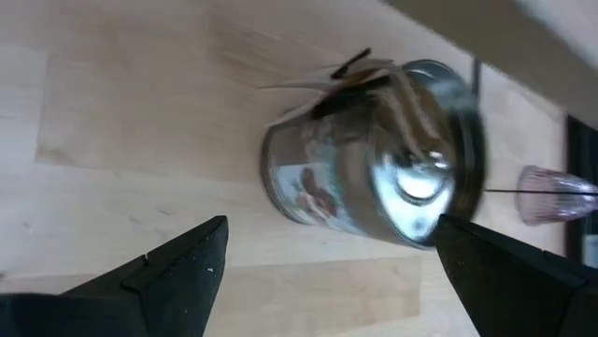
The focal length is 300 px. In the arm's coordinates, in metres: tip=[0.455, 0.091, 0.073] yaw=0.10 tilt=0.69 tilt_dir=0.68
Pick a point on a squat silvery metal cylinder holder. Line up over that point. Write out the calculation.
Squat silvery metal cylinder holder: at (375, 153)
Spot straight below the gripper: (244, 206)
Offset right in the image ≈ 0.011 m
Offset up in the image ≈ 0.026 m
Image right, in the arm's axes = (cos(yaw), sin(yaw)) = (cos(0.10), sin(0.10)) = (0.995, 0.100)
Image up, in the arm's axes = (-sin(yaw), cos(yaw)) = (-0.100, 0.995)
Move = offset right · image right + offset up · image up = 0.011 · (0.995, 0.100) + 0.026 · (-0.100, 0.995) = (0.008, 0.027) m
Goal = tip + move = (0.455, 0.091) + (0.008, 0.027) = (0.463, 0.118) m
Distance to move = √(0.008² + 0.027²) = 0.028 m
Lined up to begin with (within 0.02 m)? 0.028 ≥ 0.02, so no
